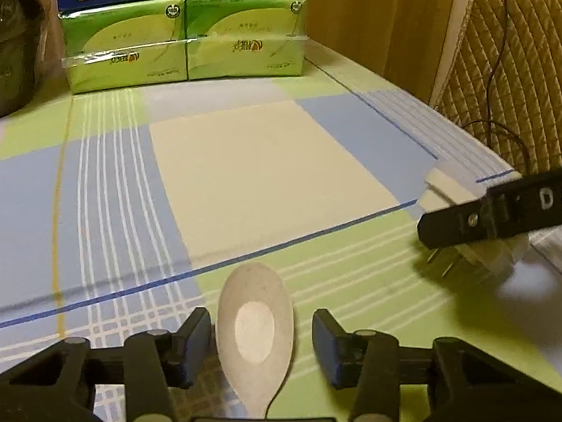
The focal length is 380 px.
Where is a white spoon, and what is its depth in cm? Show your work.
Location: (254, 343)
Edge pixels: (216, 340), (293, 340)
Apparent size = 293 − 216 = 77 px
Real size ≈ 3.3 cm
Distance from the camera = focal length × real size / apparent size = 380 × 3.3 / 77 = 16.3 cm
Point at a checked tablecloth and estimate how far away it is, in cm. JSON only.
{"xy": [220, 166], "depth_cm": 26.8}
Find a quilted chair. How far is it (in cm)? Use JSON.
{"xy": [544, 90], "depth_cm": 54.1}
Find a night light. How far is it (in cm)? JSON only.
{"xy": [496, 254], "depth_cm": 16.0}
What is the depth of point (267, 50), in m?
0.379
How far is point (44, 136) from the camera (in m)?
0.294
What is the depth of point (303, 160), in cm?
28.0
